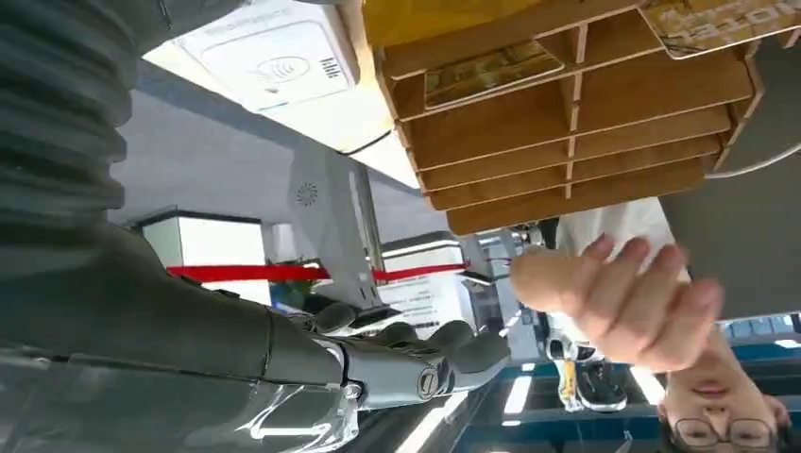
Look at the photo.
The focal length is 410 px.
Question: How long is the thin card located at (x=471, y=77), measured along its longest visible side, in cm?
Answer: It's 6.9 centimetres long.

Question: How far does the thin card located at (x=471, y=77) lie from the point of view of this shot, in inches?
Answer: Somewhere near 8.7 inches.

